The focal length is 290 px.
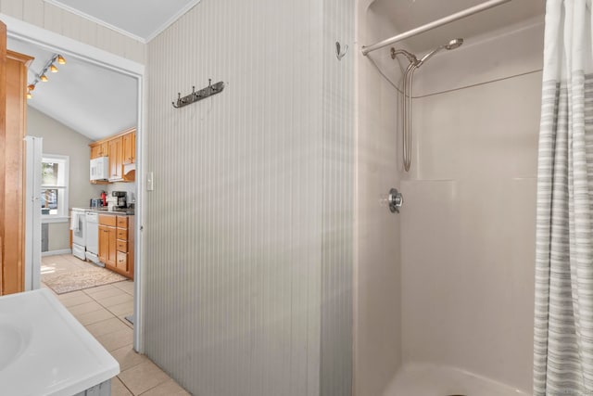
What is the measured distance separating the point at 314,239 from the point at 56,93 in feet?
17.2

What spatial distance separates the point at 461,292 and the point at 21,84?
3.53 meters

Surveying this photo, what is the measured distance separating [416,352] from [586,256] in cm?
146

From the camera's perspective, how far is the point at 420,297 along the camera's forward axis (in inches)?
76.4

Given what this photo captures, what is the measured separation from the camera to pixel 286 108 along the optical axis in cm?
125

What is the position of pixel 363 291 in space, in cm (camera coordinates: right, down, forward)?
(32, 45, 138)

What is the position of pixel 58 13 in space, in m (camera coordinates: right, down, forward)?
(-1.41, -1.10, 1.72)

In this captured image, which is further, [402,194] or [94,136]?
[94,136]

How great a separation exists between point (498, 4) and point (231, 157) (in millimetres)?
1200

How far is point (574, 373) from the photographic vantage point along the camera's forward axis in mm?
817

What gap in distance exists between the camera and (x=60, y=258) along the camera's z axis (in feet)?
17.1

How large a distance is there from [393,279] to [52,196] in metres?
6.46

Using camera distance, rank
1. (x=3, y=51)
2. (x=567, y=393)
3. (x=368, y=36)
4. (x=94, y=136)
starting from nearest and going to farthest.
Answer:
(x=567, y=393) < (x=3, y=51) < (x=368, y=36) < (x=94, y=136)

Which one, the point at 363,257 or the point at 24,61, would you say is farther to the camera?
the point at 24,61

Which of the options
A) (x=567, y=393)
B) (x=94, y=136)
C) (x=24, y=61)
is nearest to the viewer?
(x=567, y=393)

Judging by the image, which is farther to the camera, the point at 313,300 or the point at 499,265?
the point at 499,265

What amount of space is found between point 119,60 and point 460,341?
9.61ft

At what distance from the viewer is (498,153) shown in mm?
1798

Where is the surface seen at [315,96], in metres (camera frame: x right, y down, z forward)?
(0.08, -0.40, 1.15)

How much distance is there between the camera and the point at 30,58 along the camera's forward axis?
87.3 inches

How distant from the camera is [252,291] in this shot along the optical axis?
4.52ft

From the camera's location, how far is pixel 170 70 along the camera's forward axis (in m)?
1.90

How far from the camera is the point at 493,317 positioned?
1.78 metres
